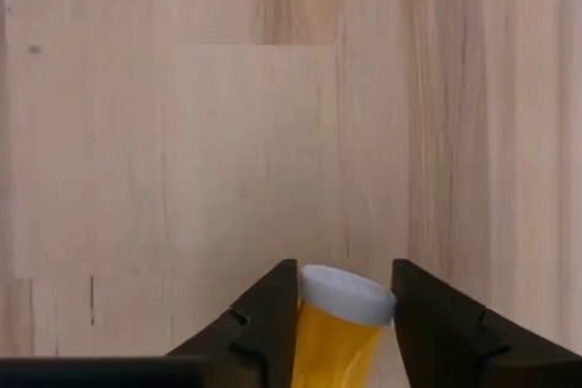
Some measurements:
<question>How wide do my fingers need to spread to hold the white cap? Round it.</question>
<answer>1 centimeter</answer>
